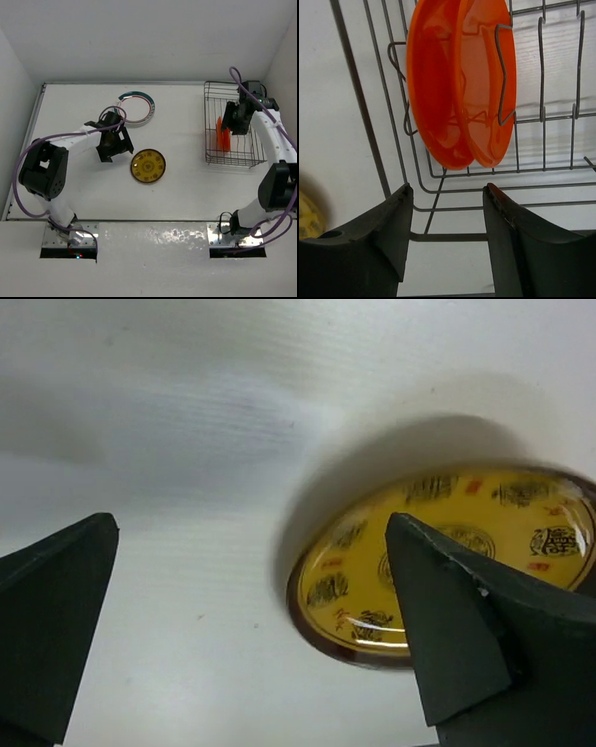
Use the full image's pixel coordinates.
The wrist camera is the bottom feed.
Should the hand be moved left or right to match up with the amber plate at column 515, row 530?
right
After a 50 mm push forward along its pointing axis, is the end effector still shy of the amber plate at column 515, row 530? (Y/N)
N
